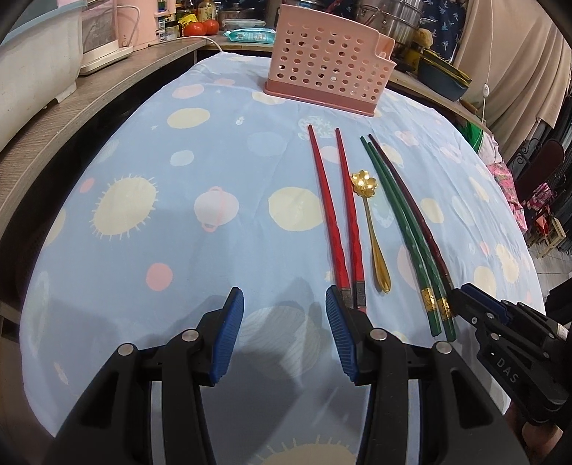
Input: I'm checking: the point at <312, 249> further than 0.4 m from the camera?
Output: no
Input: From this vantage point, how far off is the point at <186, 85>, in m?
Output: 0.282
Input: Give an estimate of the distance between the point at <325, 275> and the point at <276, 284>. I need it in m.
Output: 0.035
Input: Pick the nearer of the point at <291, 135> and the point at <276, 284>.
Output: point at <276, 284>
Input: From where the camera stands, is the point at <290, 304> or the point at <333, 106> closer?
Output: point at <290, 304>
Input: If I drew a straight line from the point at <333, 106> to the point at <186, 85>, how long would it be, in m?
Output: 0.237
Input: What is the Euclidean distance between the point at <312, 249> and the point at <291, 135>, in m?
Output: 0.142
